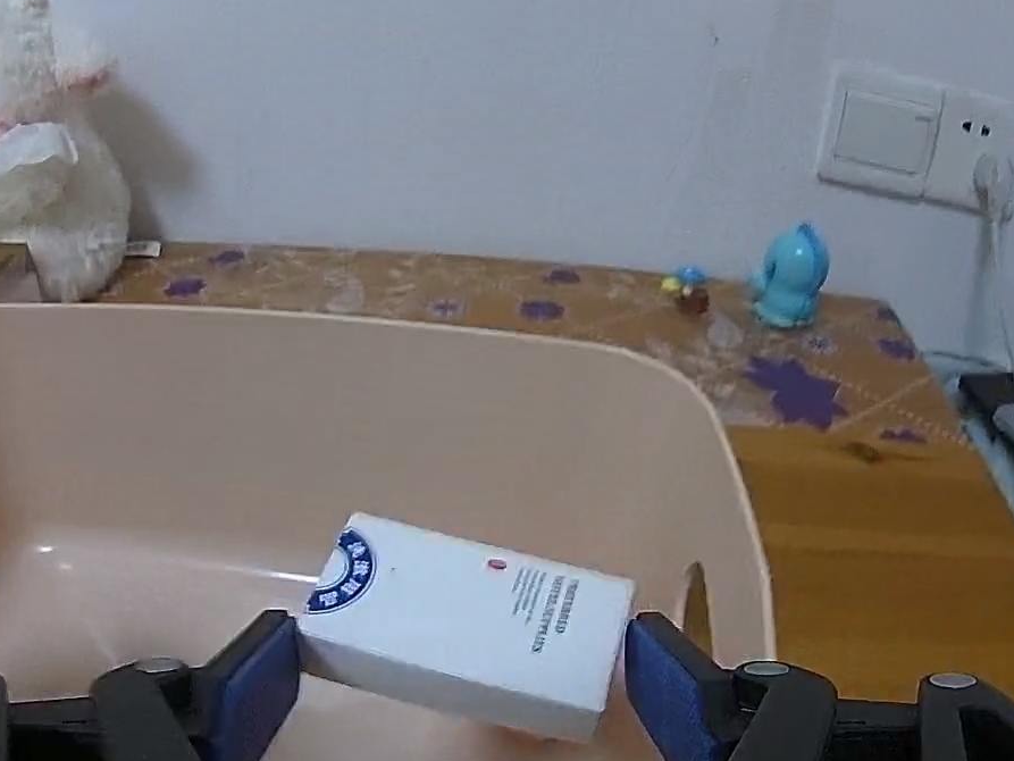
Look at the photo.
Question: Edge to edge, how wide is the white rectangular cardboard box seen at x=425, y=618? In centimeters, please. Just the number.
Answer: 3.0

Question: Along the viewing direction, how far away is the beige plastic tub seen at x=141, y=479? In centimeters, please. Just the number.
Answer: 32.7

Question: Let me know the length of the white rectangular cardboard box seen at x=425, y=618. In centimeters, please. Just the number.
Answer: 5.3

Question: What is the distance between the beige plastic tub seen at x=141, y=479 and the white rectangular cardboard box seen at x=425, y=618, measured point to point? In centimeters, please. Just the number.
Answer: 22.5

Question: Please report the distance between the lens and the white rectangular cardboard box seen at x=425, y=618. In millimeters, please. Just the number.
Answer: 141

